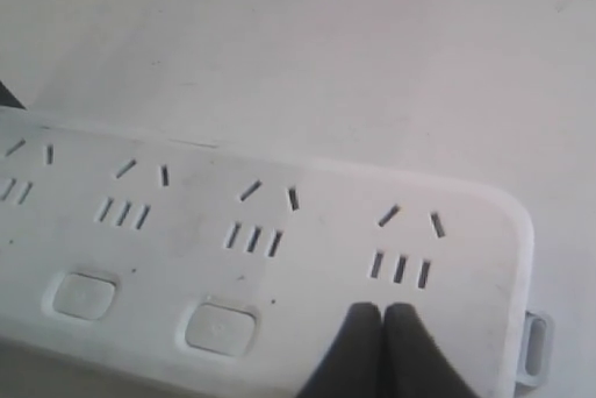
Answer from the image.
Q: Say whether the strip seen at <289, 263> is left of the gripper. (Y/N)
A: Y
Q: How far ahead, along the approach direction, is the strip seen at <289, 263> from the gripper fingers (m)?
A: 0.025 m
